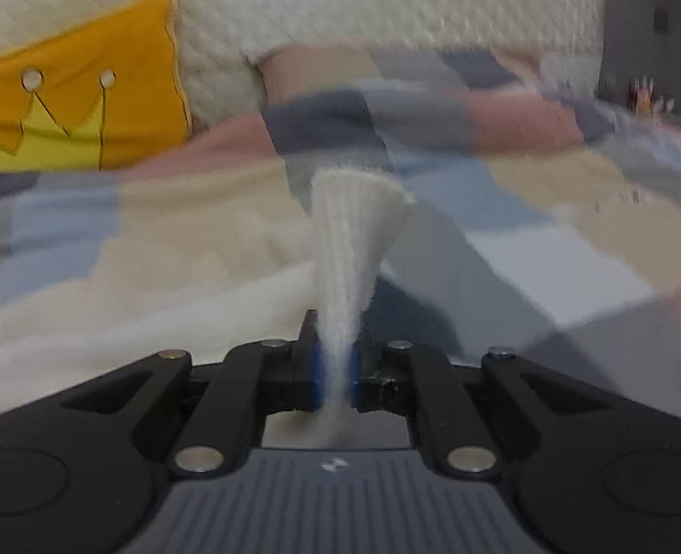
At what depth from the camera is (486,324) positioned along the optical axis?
0.425 m

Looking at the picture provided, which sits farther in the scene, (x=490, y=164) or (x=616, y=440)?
(x=490, y=164)

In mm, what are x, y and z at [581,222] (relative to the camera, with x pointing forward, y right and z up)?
(592, 342, 68)

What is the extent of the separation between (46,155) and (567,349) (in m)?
0.859

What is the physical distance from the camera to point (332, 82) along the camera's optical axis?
834mm

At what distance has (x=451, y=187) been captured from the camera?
67.3cm

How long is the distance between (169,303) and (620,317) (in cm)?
47.0

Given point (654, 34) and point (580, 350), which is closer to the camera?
point (580, 350)

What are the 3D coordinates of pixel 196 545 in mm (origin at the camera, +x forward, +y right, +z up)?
(48, -17, -33)

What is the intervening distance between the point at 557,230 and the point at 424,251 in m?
0.207

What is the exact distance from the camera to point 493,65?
947mm

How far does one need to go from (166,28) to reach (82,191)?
1.286ft

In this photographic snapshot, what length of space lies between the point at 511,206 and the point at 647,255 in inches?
8.45

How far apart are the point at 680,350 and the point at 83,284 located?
651 mm

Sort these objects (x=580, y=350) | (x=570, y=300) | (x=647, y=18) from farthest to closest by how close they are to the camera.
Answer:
(x=647, y=18)
(x=570, y=300)
(x=580, y=350)

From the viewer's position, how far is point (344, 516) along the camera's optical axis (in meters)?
0.055

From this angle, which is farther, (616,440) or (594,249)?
(594,249)

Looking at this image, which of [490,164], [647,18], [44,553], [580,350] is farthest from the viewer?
[647,18]

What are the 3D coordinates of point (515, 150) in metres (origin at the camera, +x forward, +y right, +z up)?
(0.738, 0.302, 0.211)

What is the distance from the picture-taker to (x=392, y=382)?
10.4 centimetres

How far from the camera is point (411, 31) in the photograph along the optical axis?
3.105ft

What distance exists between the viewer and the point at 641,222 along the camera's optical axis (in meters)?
0.581

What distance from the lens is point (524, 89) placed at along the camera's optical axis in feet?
2.848
